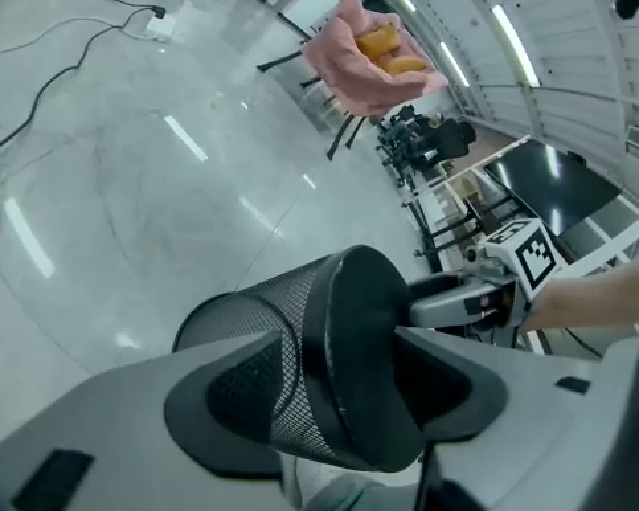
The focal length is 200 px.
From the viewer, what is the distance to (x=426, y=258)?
1.82 metres

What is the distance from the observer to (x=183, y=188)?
1.118ft

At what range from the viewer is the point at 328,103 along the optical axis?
1456 mm

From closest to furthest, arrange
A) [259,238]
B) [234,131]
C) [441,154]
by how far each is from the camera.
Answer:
[259,238], [234,131], [441,154]

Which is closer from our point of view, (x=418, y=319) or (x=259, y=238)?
(x=418, y=319)

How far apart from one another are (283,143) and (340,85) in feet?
1.41

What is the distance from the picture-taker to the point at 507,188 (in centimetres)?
126.8

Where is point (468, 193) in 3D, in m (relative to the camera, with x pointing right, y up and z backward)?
(1.846, 0.740, -2.000)

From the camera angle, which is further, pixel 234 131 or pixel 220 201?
pixel 234 131

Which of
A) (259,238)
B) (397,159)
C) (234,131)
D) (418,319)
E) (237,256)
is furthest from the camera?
(397,159)

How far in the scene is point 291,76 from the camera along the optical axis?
1094mm

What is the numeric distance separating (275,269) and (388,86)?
2.810 feet

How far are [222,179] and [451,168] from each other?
4580 mm

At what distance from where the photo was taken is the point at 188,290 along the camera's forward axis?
294 millimetres

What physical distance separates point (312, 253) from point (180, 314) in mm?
354

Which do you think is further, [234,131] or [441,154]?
[441,154]

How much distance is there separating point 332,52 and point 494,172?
1.90 metres

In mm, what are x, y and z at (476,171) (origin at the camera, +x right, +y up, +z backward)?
(2016, 1057, -1970)

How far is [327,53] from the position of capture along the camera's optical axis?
0.63 m

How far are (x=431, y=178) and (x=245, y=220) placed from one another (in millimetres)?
4578

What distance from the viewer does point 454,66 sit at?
9.483 ft

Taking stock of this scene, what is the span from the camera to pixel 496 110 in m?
2.99

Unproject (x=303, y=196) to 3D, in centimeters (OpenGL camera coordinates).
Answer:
(-5.4, 19.2, -63.3)
